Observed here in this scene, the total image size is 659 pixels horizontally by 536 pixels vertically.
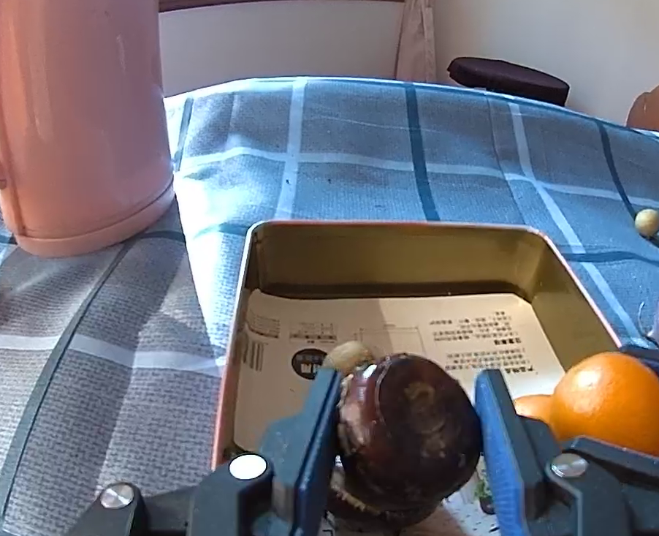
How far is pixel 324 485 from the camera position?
0.291ft

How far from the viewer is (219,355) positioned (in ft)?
0.66

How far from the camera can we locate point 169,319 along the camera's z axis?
21.8cm

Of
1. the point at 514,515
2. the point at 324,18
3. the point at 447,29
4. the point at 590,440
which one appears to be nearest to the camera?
the point at 514,515

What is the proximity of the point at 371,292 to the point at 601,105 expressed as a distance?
2.50 metres

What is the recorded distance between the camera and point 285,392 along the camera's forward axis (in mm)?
183

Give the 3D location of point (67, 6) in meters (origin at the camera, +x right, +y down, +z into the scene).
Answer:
(-0.159, -0.146, 0.193)

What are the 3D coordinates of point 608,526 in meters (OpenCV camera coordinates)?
(0.043, 0.043, 0.053)

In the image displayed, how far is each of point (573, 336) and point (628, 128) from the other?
14.20 inches

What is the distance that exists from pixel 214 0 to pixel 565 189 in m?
1.18

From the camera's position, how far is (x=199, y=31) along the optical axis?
1.12 meters

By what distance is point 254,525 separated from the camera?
7.0 cm

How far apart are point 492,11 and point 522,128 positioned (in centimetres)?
227.0

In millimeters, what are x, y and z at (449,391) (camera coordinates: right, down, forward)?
(29, 31, 105)

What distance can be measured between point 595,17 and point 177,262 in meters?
2.54

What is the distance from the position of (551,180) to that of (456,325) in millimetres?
224

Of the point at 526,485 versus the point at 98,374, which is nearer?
the point at 526,485

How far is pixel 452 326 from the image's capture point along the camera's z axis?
0.725ft

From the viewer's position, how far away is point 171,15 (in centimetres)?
101.1

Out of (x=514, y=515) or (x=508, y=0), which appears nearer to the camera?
(x=514, y=515)

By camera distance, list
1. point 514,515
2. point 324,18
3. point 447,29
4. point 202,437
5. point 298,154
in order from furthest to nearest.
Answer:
point 447,29
point 324,18
point 298,154
point 202,437
point 514,515

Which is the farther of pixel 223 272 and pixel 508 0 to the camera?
pixel 508 0

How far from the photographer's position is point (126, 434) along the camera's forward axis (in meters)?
0.16
